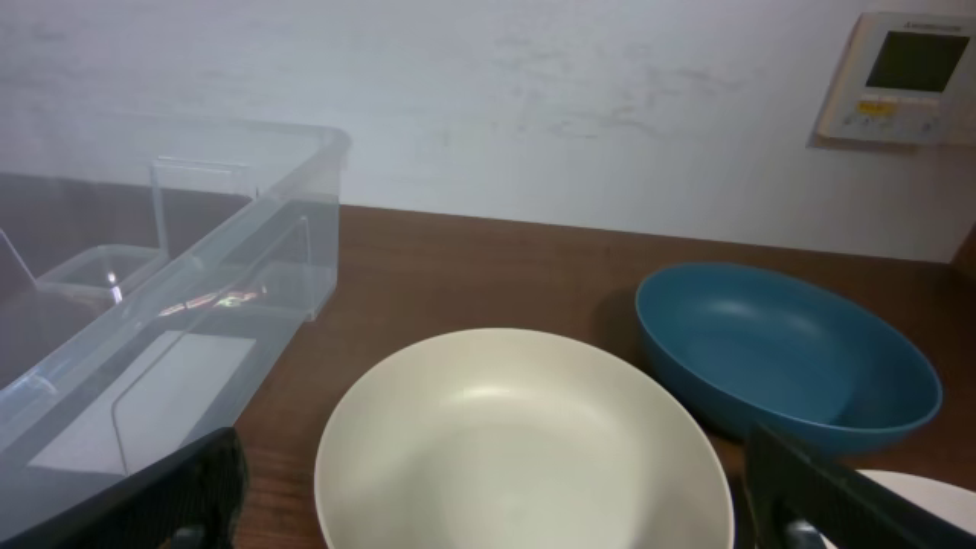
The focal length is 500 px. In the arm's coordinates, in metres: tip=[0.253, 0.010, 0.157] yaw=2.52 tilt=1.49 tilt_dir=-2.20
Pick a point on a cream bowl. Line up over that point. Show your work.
Cream bowl: at (525, 449)
Spot straight below the gripper: below the picture
Gap right in the picture ≈ 0.038 m
Gap up in the picture ≈ 0.151 m
Picture right, in the arm's axes = (cos(yaw), sin(yaw)) = (cos(2.52), sin(2.52)) = (-0.813, 0.582)
Picture up, in the arm's axes = (-sin(yaw), cos(yaw)) = (-0.582, -0.813)
Move = gap right × picture right + gap up × picture up = 0.038 × (-0.813, 0.582) + 0.151 × (-0.582, -0.813) = (-0.119, -0.101) m
Target = tip + move = (0.253, 0.010) + (-0.119, -0.101) = (0.134, -0.091) m
Length of the move = √((-0.119)² + (-0.101)²) = 0.156 m
Lined up before the move (within 0.02 m)? 0.156 ≥ 0.02, so no
